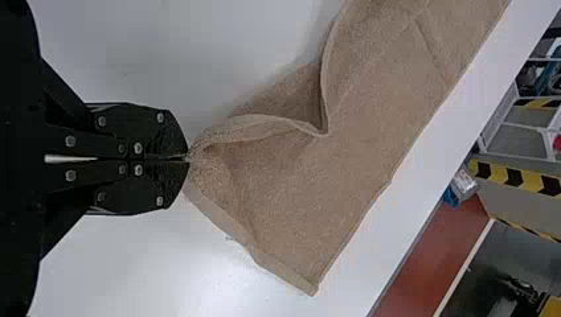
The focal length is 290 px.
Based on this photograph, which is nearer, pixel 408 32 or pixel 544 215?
pixel 408 32

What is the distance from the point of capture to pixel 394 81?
39.9 cm

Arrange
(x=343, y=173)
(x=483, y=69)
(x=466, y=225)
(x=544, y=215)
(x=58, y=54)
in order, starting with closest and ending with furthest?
(x=58, y=54), (x=343, y=173), (x=483, y=69), (x=544, y=215), (x=466, y=225)

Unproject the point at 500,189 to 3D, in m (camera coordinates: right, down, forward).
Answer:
(1.584, 0.238, 2.087)

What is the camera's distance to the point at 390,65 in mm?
389

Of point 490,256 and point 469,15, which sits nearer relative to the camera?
point 469,15

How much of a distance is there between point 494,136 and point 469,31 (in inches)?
83.21

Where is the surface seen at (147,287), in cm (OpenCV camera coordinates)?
(-13.6, 12.9, 28.3)

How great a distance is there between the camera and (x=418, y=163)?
470mm

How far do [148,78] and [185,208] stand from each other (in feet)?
0.415

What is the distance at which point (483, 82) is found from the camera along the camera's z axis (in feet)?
1.709

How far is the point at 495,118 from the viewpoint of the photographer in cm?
208.6

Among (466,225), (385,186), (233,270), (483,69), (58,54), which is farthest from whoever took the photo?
(466,225)

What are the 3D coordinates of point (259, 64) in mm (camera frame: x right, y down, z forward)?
(-25, -96, 294)

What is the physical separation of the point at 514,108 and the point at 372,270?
2.421 metres

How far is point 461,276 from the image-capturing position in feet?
8.514

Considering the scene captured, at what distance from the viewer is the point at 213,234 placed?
30.8 cm

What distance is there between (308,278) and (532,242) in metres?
4.283

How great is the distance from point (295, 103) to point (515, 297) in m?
4.458

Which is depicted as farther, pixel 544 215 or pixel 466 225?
pixel 466 225

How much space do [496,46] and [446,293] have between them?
2.642 m

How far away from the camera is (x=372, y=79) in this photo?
14.82 inches

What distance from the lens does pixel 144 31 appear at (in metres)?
0.236
